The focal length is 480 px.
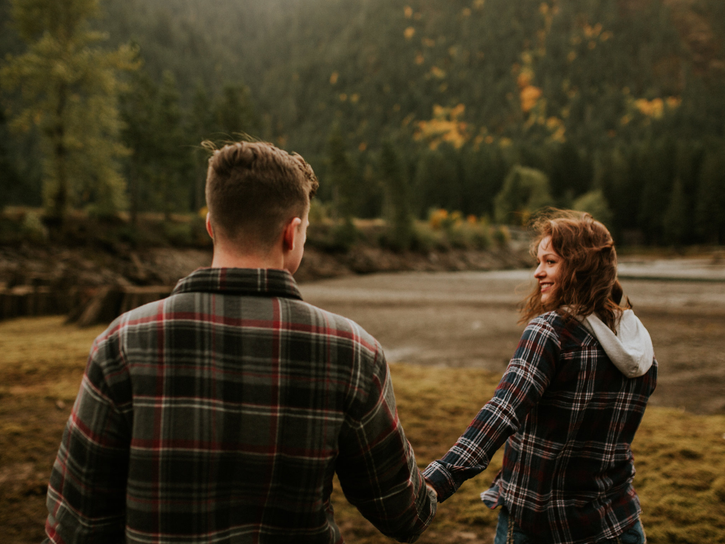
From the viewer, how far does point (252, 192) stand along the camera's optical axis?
130cm

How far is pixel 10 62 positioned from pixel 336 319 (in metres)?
28.5

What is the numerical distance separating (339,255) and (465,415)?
3778cm

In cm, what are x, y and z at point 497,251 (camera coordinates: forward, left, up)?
(5505, -1565, 240)

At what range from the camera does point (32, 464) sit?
418 cm

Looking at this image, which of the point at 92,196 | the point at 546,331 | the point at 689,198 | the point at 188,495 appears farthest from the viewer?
the point at 689,198

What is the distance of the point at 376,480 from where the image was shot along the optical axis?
1374mm

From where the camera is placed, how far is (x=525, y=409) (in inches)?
69.3

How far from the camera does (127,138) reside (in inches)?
1332

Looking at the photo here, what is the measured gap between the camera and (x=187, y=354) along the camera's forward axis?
1.17m

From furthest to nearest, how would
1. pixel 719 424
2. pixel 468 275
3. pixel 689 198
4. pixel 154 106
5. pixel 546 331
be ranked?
pixel 689 198 > pixel 468 275 > pixel 154 106 > pixel 719 424 > pixel 546 331

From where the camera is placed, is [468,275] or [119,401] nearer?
[119,401]

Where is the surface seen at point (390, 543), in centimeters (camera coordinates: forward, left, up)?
(337, -20, -191)

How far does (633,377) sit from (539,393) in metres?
0.40

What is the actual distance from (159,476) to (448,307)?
1818 cm

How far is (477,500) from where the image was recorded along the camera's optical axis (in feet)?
12.8

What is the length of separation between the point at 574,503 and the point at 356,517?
2293mm

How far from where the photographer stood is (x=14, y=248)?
968 inches

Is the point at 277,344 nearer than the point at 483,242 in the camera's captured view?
Yes

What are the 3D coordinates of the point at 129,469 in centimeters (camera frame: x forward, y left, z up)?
(122, 60, -51)

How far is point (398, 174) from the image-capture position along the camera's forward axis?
162ft

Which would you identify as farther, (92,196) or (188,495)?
(92,196)

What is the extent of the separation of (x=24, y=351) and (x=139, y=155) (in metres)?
30.8
